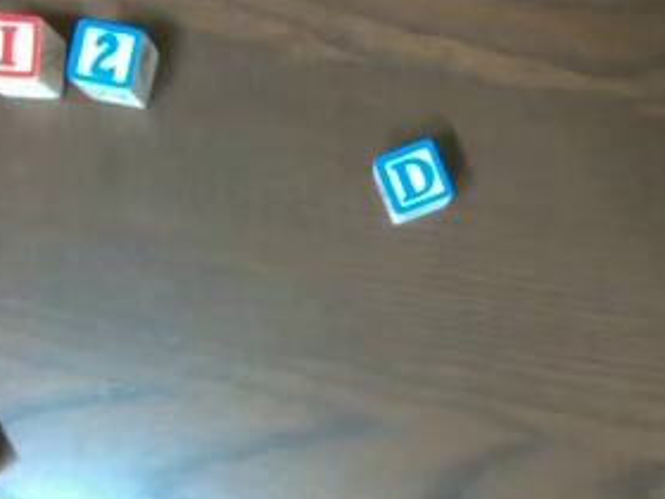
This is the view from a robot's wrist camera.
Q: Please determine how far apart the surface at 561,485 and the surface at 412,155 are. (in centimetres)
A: Straight line: 18.2 cm.
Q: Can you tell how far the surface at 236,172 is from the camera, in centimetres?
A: Around 40.0 cm.
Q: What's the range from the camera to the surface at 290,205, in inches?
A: That's 15.6 in.
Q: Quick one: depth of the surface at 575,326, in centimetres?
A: The camera is 38.3 cm from the surface at 575,326.
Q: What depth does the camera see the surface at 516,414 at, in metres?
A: Depth: 0.379 m.
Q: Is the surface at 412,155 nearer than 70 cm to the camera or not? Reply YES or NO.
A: YES
